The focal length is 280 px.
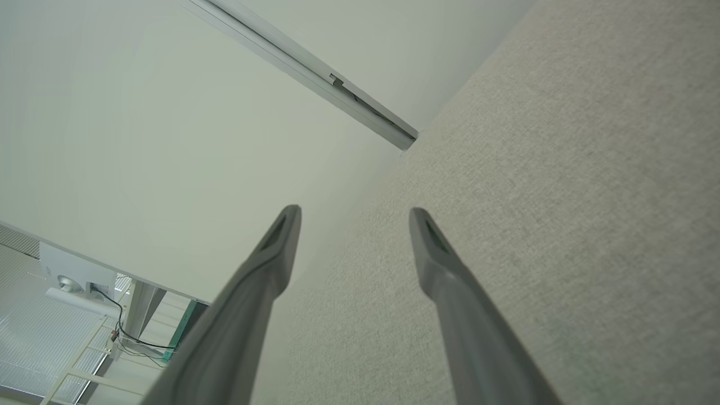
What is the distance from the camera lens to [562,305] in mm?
140

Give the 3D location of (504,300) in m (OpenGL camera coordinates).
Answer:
(0.089, -0.062, -0.167)

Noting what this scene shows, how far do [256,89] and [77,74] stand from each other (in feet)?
1.423

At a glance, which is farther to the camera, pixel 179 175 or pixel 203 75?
pixel 179 175

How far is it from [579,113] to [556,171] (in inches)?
1.82

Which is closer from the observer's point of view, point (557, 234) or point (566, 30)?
point (557, 234)

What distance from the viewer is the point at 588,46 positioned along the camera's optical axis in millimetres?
206

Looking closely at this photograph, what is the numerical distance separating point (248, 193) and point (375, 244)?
59.4 centimetres

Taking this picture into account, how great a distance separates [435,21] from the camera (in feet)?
1.804

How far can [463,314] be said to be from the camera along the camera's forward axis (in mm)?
67

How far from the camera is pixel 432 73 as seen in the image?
1.999ft

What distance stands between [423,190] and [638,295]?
19.9 centimetres

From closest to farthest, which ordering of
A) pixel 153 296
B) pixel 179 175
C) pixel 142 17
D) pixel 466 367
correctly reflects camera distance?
1. pixel 466 367
2. pixel 142 17
3. pixel 179 175
4. pixel 153 296

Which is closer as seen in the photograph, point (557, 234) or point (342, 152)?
point (557, 234)

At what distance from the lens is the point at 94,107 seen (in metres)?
0.667

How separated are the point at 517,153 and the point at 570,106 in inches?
1.84

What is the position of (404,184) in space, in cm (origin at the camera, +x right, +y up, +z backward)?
(5.8, 1.9, -35.2)

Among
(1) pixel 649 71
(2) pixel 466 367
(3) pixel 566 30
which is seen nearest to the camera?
(2) pixel 466 367

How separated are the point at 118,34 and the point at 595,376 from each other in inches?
35.16

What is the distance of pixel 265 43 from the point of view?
0.586m

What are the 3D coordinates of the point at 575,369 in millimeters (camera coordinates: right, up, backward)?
(102, -80, -124)

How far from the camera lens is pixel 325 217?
860 mm

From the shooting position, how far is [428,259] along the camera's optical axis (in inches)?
3.24
